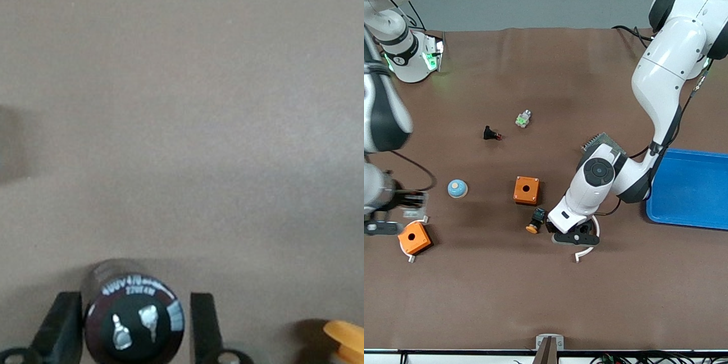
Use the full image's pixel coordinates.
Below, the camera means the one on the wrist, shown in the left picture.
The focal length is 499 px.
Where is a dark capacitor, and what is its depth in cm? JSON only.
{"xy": [135, 326], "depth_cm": 14.0}
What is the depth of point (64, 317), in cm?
14.4
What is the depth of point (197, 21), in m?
0.204
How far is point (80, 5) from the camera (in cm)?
19.5
